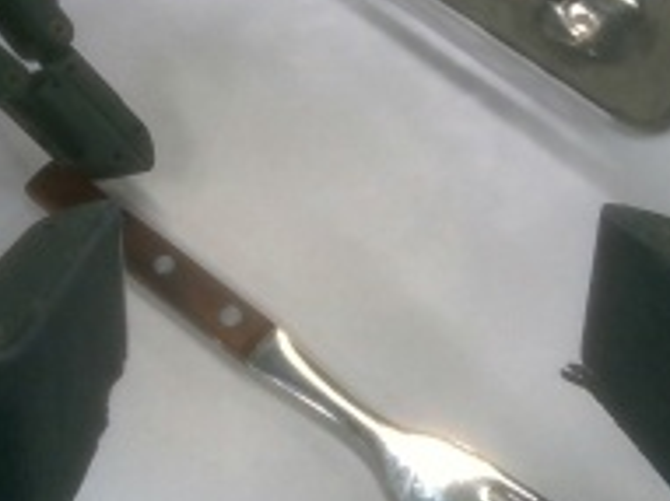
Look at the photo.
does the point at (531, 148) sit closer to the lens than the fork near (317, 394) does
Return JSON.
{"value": false}
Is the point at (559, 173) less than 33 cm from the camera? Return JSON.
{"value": true}
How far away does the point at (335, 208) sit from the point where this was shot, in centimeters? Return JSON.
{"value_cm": 23.1}
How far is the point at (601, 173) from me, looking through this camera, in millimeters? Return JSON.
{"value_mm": 230}
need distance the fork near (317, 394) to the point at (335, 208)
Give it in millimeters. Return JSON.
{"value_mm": 59}
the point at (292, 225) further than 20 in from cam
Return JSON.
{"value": false}
